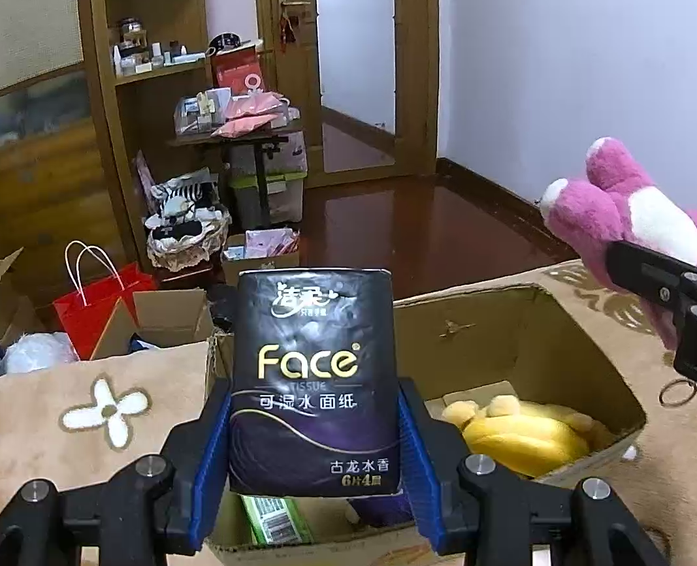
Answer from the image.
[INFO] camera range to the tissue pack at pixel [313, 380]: 0.100 m
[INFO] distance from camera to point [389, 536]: 0.147 m
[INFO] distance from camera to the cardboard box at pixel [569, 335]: 0.252 m
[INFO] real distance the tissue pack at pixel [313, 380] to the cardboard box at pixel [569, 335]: 0.225 m
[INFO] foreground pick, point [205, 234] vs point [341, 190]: point [205, 234]
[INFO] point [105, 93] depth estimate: 0.896 m
